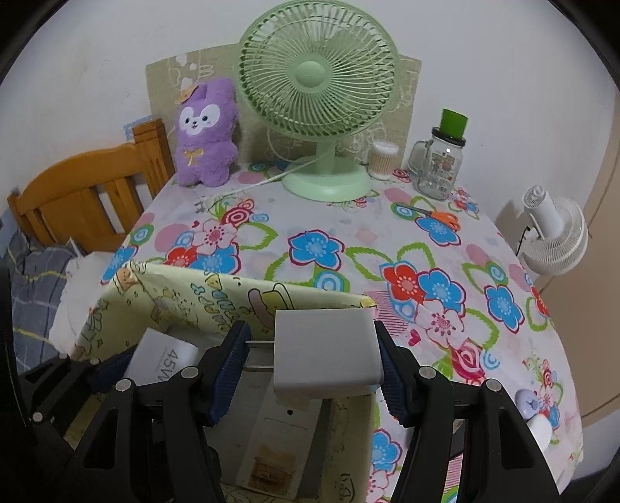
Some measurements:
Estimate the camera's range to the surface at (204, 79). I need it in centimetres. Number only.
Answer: 34.4
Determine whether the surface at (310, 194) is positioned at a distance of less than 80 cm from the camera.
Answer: yep
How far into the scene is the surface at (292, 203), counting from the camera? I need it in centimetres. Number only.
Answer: 38.3
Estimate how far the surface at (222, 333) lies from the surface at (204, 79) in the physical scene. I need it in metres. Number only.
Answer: 0.485
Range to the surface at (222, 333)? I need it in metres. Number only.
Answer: 0.190
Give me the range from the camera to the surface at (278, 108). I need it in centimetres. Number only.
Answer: 26.2
